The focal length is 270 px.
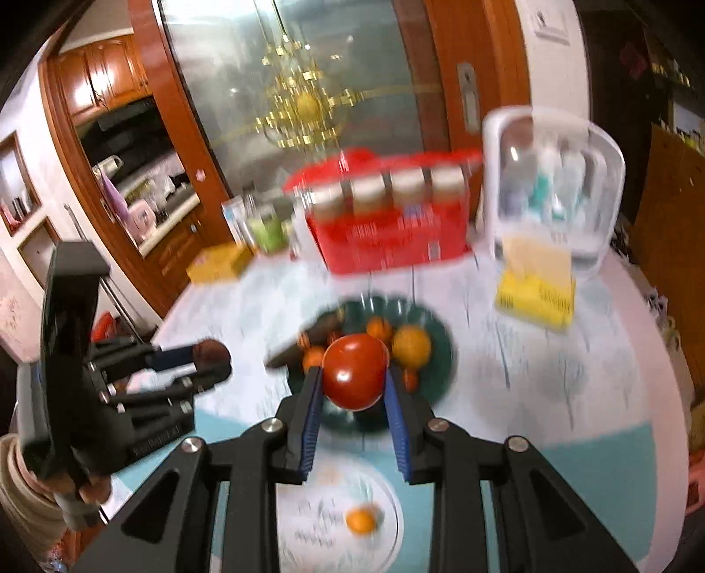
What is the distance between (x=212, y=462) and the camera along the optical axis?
6.2 cm

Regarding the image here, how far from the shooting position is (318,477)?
29.2cm

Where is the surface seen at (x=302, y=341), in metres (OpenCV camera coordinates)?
(-0.075, 0.056, 0.391)

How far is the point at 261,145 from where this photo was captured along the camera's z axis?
1.862 ft

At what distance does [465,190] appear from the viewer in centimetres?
39.3

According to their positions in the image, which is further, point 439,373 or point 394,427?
point 439,373

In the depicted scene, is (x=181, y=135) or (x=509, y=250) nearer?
(x=509, y=250)

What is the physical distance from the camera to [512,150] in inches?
12.71

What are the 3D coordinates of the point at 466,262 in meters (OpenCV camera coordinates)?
(0.225, -0.082, 0.499)

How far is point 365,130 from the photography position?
51.9 cm

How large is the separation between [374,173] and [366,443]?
0.395 m

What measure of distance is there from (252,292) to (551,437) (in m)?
0.628

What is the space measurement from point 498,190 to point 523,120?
159 mm

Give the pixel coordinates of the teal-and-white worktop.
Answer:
[573,463]

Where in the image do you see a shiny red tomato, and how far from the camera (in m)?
[355,371], 0.113 m

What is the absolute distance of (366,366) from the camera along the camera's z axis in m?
0.114

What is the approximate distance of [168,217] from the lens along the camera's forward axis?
1.299 metres

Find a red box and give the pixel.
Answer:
(387, 238)

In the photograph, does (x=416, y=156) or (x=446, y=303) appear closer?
(x=416, y=156)

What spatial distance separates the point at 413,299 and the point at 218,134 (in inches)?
25.10
